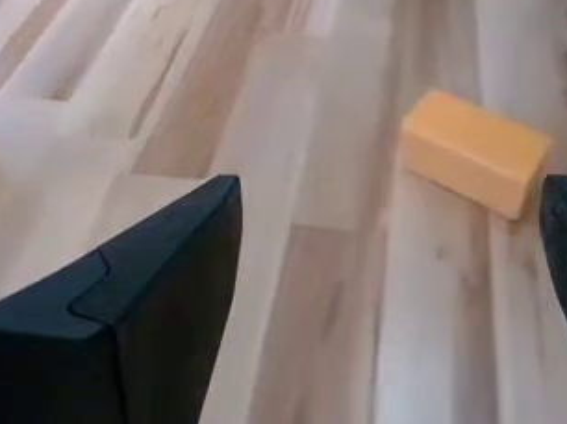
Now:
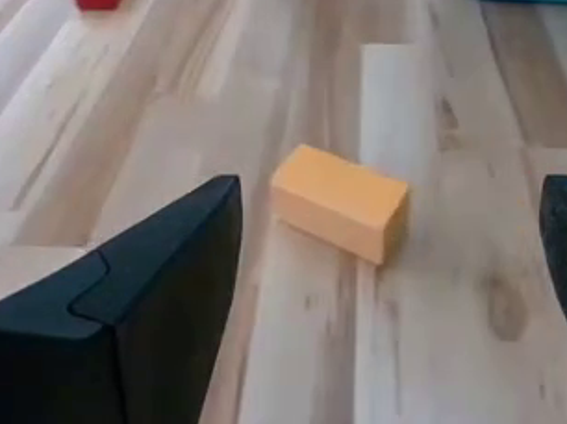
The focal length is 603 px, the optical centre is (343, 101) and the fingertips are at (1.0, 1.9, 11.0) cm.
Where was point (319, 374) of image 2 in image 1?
[457, 329]
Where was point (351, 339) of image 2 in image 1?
[488, 294]
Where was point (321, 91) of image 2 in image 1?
[436, 37]
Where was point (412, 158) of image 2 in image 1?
[538, 112]
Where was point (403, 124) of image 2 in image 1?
[525, 76]
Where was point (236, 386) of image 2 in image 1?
[373, 331]
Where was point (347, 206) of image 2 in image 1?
[485, 156]
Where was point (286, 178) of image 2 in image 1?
[418, 123]
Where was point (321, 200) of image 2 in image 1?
[457, 148]
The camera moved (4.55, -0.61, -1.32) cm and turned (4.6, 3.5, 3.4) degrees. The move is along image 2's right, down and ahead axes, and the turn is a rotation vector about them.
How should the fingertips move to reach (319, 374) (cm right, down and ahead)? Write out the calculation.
Match in image 1: (457, 329)
Lens distortion: small
With the camera's turn undone = (457, 329) rotated by (-4.6, -3.5, -3.4) degrees = (437, 377)
Parallax in x = 437 − 319 = 118 px
Pixels from centre = 437 − 343 = 94 px
Depth = (focal length × move right − pixels from centre × move ahead) ÷ parallax = (603 × 4.55 − 94 × (-1.32)) ÷ 118 = (2743.65 − (-124.08)) ÷ 118 = 2867.73 ÷ 118 = 24.3 cm
Right of the camera = (x − centre x) × depth ÷ focal length = (319 − 343) × 24.3 ÷ 603 = -1.0 cm
Down from the camera = (y − centre y) × depth ÷ focal length = (374 − 101) × 24.3 ÷ 603 = 11.0 cm
From the fingertips = (right, down, depth) − fingertips = (-1.0, 11.0, 24.3) − (1.0, 1.9, 11.0) = (-2.0, 9.1, 13.3) cm
Between the fingers? no
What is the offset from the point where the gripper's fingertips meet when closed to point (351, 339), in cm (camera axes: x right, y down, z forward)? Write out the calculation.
Match in image 1: (488, 294)
Lens distortion: small
With the camera's turn undone = (488, 294) rotated by (-4.6, -3.5, -3.4) degrees = (466, 338)
Parallax in x = 466 − 351 = 115 px
Pixels from centre = 466 − 343 = 123 px
Depth = (focal length × move right − pixels from centre × move ahead) ÷ parallax = (603 × 4.55 − 123 × (-1.32)) ÷ 115 = (2743.65 − (-162.36)) ÷ 115 = 2906.01 ÷ 115 = 25.3 cm
Right of the camera = (x − centre x) × depth ÷ focal length = (351 − 343) × 25.3 ÷ 603 = 0.3 cm
Down from the camera = (y − centre y) × depth ÷ focal length = (339 − 101) × 25.3 ÷ 603 = 10.0 cm
From the fingertips = (right, down, depth) − fingertips = (0.3, 10.0, 25.3) − (1.0, 1.9, 11.0) = (-0.7, 8.1, 14.3) cm
Between the fingers? no
